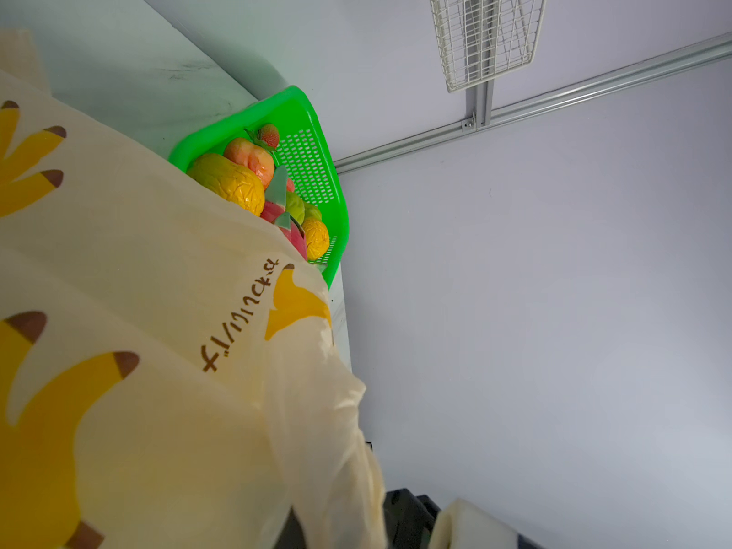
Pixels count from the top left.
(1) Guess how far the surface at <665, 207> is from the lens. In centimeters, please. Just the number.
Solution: 68.1
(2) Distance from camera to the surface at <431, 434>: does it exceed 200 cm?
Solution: No
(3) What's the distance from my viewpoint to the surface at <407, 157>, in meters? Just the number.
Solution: 0.843
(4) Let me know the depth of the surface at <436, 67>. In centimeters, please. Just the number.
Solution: 58.3
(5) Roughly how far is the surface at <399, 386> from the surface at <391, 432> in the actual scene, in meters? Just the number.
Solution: 0.116
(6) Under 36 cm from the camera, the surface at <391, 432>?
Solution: No
